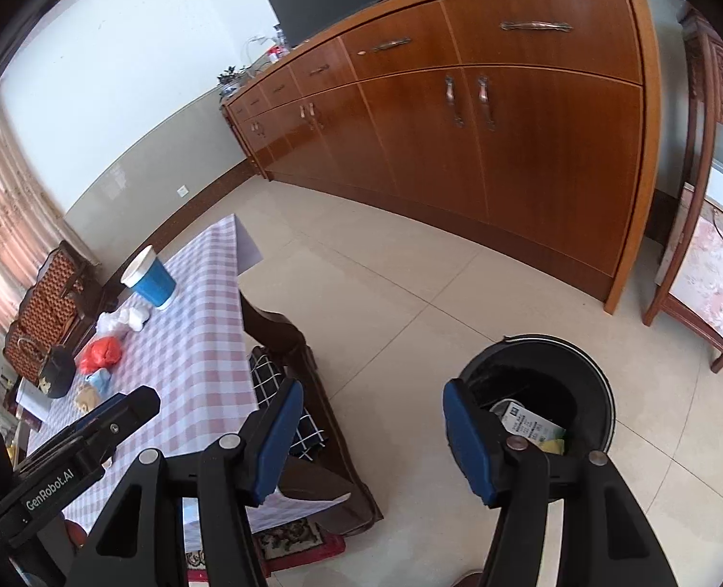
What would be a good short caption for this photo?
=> Robot gripper in a tiled living room
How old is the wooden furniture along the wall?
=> I can't tell its age from a photo.
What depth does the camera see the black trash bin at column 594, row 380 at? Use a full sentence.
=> The camera sees the black trash bin at column 594, row 380 at a depth of 11.9 inches.
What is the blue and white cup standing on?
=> The table with the checked cloth
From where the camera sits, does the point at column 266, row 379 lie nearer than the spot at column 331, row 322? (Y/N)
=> Y
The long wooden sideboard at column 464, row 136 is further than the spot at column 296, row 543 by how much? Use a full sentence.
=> Subtracting the depth of the spot at column 296, row 543 from that of the long wooden sideboard at column 464, row 136 gives 8.8 inches.
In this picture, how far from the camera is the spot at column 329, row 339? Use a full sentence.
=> The estimated depth of the spot at column 329, row 339 from the camera is 33.1 inches.
